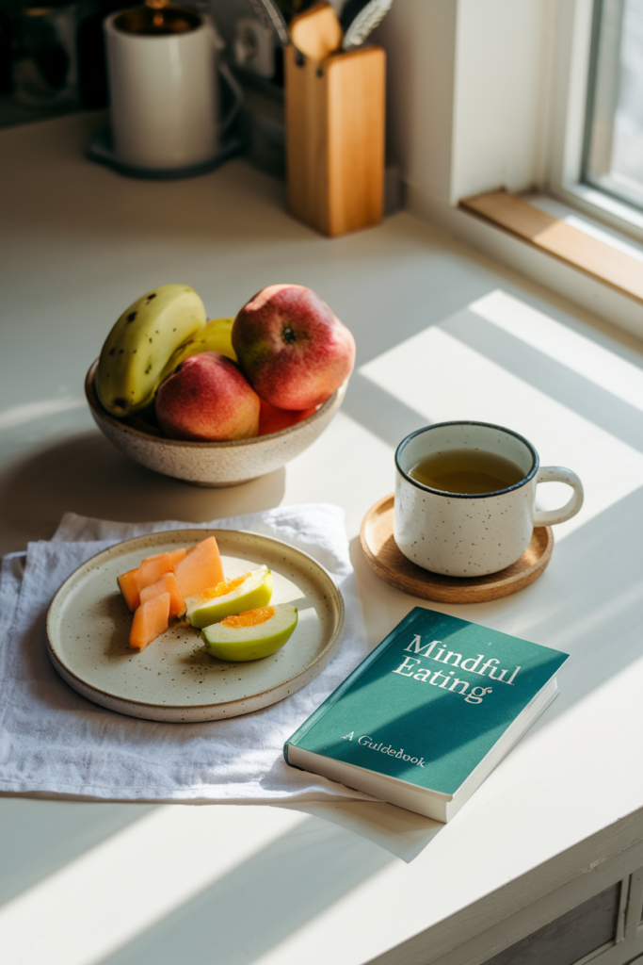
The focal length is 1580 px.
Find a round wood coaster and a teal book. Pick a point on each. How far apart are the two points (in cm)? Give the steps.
Round wood coaster: at (437, 581), depth ≈ 113.8 cm
Teal book: at (428, 713), depth ≈ 102.1 cm
Difference across the image ≈ 7.9 cm
Depth difference = 113.8 - 102.1 = 11.7 cm
Distance = sqrt(difference across the image^2 + depth difference^2) = sqrt(7.9^2 + 11.7^2) = 14.1 cm
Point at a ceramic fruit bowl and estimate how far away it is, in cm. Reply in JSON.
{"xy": [212, 453], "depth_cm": 119.1}
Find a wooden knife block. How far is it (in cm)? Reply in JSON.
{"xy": [336, 138], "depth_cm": 168.4}
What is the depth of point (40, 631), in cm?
111.0
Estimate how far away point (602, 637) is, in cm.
110.3
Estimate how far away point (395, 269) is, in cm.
165.9
